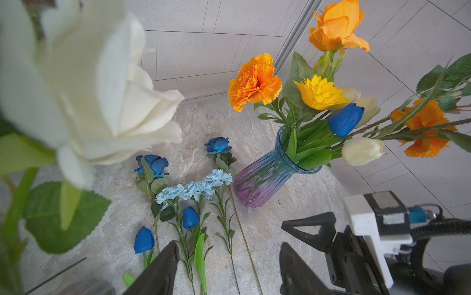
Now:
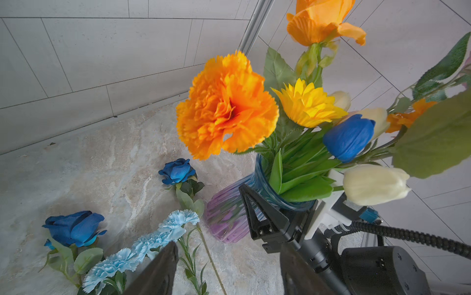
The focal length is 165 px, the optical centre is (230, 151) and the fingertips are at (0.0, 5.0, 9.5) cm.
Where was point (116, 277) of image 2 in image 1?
[175, 200]
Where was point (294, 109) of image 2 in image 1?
[308, 96]
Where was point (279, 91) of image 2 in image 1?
[299, 83]
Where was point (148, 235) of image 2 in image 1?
[195, 181]
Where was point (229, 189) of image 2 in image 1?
[254, 165]
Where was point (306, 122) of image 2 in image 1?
[315, 105]
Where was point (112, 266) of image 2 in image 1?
[175, 190]
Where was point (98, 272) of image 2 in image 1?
[166, 191]
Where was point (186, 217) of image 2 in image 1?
[224, 174]
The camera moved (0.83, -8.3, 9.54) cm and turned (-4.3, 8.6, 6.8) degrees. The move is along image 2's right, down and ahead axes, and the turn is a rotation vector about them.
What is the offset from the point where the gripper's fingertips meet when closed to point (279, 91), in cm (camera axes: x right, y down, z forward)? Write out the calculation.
Match in image 1: (299, 83)
Lens distortion: small, but non-square pixels can throw off triangulation
Depth by eye ≈ 16.2 cm
Right of the camera ≈ 4.8 cm
Down from the camera ≈ -5.5 cm
Offset = (right, down, depth) − fingertips = (4.8, -5.5, 16.2) − (0.0, 5.0, 9.5) = (4.8, -10.5, 6.7) cm
Between the fingers? no
